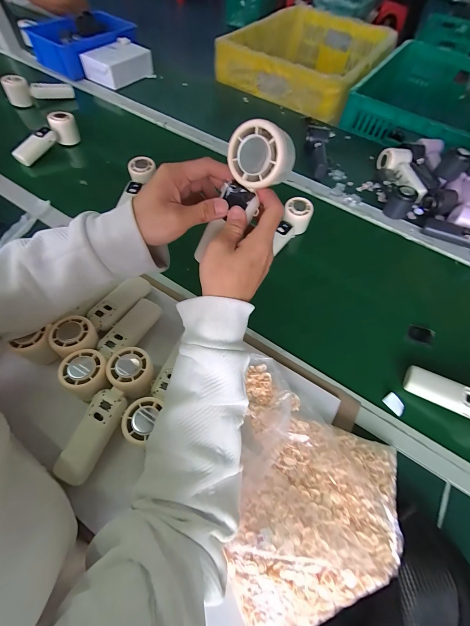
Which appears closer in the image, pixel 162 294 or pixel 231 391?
pixel 231 391

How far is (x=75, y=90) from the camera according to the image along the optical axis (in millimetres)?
833

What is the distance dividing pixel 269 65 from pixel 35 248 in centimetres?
101.2

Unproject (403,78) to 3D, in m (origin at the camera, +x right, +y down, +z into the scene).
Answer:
(0.730, -1.020, 1.142)

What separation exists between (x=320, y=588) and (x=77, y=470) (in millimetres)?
293

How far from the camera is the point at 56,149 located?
0.682 m

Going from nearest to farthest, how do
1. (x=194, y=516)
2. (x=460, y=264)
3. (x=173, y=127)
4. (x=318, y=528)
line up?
(x=194, y=516) < (x=318, y=528) < (x=460, y=264) < (x=173, y=127)

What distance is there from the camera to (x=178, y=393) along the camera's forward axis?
25.9 centimetres

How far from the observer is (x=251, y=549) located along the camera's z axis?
287 millimetres

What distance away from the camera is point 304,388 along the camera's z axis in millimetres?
388

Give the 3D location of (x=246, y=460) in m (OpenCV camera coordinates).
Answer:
(0.015, 0.189, 0.337)

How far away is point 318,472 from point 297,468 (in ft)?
0.084

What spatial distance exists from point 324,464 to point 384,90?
1479 mm

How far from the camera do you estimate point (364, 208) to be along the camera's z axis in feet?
2.033

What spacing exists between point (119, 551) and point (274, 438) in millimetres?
208

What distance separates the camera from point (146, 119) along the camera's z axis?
770 mm

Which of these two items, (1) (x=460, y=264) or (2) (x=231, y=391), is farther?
(1) (x=460, y=264)

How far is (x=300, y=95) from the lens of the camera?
2.744ft

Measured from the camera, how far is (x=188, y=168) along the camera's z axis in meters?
0.270

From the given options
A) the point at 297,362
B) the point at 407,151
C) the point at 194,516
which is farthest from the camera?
the point at 407,151

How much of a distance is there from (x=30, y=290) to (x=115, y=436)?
20.2cm

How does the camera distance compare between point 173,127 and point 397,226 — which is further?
point 173,127

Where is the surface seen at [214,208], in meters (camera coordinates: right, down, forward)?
(-0.022, -0.113, 0.283)
